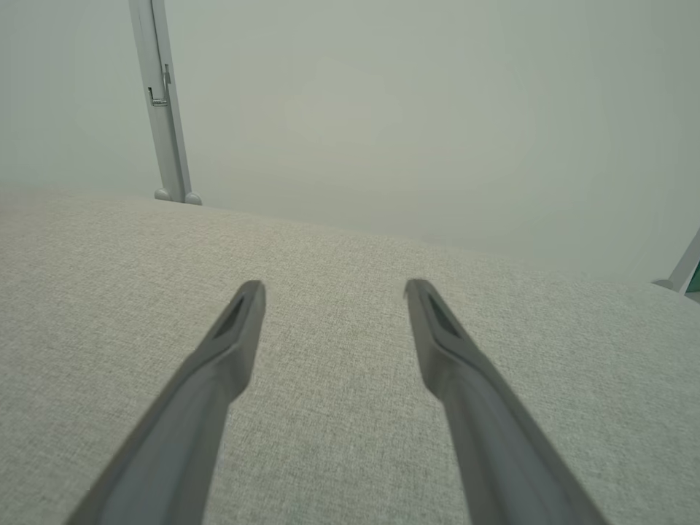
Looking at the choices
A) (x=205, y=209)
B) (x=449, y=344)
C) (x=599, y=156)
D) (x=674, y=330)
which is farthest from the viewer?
(x=599, y=156)

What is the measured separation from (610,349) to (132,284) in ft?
1.114

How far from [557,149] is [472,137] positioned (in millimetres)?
123

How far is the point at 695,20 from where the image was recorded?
0.441 metres

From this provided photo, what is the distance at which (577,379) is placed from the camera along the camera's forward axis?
22.5cm

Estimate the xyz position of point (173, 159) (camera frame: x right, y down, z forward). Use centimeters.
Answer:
(-36.2, -21.2, 71.0)

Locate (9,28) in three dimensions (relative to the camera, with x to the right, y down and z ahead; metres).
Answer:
(-0.667, -0.464, 0.623)

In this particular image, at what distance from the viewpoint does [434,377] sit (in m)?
0.085

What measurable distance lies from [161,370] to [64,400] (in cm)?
4.7

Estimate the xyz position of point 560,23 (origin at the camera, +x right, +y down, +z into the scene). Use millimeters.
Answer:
(275, -313, 477)

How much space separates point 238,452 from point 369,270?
18.1 centimetres

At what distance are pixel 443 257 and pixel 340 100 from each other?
371 millimetres

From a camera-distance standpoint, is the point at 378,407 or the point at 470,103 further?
the point at 470,103

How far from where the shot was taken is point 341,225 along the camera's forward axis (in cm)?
70.3

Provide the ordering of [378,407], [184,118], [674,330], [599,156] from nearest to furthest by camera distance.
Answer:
[378,407] → [674,330] → [599,156] → [184,118]

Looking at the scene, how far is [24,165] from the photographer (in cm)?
78.9

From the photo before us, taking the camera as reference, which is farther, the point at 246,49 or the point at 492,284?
the point at 246,49

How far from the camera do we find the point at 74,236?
11.99 inches

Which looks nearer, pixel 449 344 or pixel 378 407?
pixel 449 344

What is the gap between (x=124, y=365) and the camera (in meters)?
0.189

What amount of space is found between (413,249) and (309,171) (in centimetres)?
37.4

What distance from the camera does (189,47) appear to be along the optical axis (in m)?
0.600

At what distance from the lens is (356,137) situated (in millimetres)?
613
